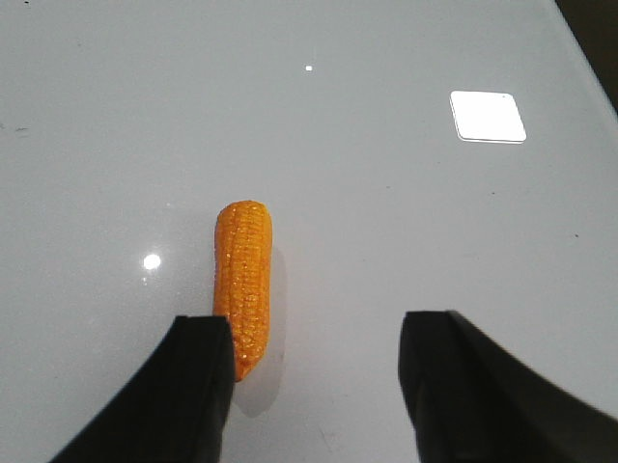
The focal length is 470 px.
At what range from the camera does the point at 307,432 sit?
0.313 meters

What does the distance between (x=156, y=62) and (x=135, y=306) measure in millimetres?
292

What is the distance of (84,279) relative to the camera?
1.200ft

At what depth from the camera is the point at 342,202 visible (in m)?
0.426

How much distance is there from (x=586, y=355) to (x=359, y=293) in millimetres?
173

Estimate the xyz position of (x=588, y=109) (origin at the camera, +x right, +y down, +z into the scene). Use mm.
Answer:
(308, -121, 523)

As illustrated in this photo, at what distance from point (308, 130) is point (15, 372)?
0.316 meters

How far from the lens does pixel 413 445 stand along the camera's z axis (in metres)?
0.311

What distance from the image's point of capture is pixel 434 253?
40.1 centimetres

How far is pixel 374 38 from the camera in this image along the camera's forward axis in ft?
1.891

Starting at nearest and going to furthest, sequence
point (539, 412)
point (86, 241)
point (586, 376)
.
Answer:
point (539, 412)
point (586, 376)
point (86, 241)

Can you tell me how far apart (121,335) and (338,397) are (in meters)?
0.160

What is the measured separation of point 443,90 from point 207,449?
0.509 meters

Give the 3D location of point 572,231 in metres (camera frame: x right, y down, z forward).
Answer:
(0.235, 0.009, 0.424)

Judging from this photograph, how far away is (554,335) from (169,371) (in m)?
0.352

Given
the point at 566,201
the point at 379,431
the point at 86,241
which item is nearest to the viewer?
the point at 379,431

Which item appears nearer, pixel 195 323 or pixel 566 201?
pixel 195 323

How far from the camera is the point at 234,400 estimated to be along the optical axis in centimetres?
32.0

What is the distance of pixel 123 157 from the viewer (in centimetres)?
44.0

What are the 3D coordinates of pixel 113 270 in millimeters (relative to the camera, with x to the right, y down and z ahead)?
(-150, 39, 372)

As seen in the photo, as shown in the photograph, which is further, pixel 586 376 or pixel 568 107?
pixel 568 107

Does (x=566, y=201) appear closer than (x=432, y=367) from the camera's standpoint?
No

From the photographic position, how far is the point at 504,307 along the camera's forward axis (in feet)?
1.231
